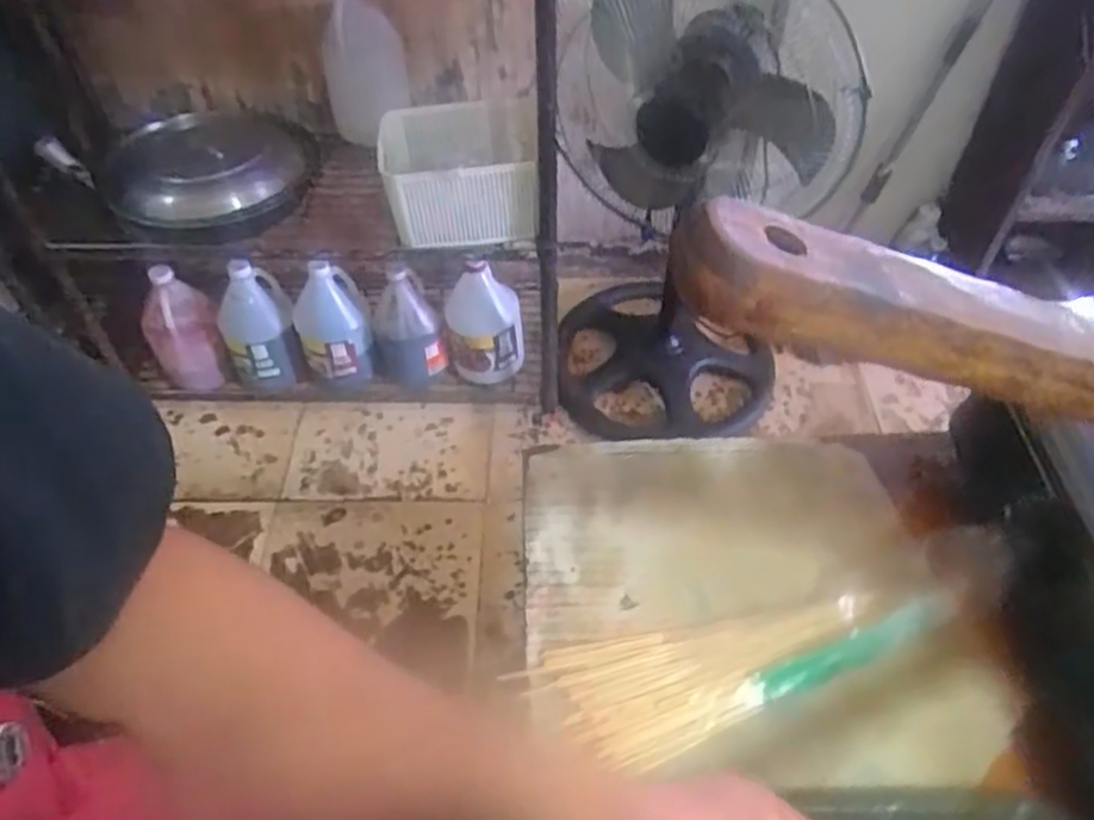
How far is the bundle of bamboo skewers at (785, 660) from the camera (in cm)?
49.9
